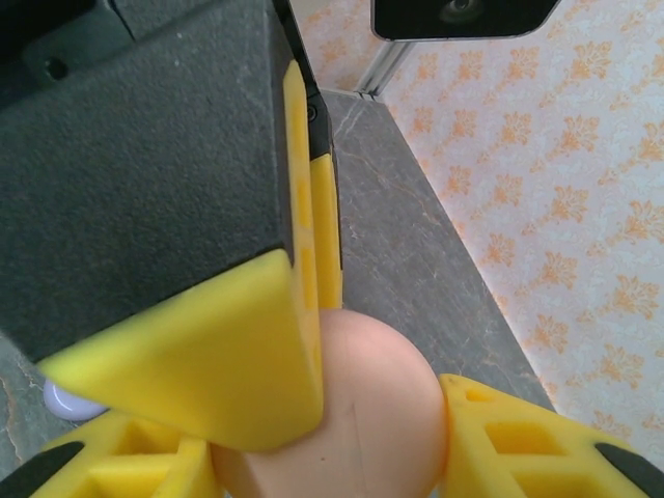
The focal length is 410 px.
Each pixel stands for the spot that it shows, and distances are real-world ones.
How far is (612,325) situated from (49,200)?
630mm

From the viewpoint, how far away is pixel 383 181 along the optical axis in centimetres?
65.6

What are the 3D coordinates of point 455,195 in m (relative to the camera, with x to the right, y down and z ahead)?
(0.209, -0.087, 0.708)

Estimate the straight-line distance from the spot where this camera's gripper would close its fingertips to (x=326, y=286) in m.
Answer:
0.030

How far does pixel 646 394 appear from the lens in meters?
0.499

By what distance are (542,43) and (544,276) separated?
338 mm

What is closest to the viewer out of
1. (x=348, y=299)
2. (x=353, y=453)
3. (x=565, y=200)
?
(x=353, y=453)

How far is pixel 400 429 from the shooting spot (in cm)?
7.2

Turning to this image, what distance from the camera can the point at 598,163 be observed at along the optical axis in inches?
20.81

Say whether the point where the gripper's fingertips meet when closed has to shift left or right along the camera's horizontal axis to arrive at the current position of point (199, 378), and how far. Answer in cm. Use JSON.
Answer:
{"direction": "left", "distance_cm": 1.8}

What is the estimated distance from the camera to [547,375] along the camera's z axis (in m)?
0.594

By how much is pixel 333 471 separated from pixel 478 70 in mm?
717

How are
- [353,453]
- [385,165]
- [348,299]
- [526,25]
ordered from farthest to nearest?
1. [385,165]
2. [348,299]
3. [526,25]
4. [353,453]

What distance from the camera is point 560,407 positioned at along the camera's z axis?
22.83 inches

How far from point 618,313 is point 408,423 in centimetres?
57.1

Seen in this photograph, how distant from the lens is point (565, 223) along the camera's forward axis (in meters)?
0.564

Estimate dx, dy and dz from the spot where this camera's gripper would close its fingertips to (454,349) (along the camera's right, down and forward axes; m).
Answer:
(0.156, 0.101, 0.438)

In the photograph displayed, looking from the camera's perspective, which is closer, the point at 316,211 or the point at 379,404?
the point at 379,404

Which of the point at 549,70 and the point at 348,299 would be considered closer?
the point at 348,299

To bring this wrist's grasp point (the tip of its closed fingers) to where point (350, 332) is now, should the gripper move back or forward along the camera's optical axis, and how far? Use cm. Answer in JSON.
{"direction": "back", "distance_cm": 1.8}

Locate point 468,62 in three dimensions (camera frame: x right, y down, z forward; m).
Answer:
(0.223, -0.308, 0.678)

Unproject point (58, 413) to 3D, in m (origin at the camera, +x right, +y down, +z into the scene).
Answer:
(-0.201, 0.121, 0.290)

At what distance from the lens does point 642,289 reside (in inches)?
19.57

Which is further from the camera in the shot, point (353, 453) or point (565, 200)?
point (565, 200)

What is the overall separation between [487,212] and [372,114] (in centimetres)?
27.7

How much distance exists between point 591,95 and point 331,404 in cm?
61.3

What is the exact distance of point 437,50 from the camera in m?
0.726
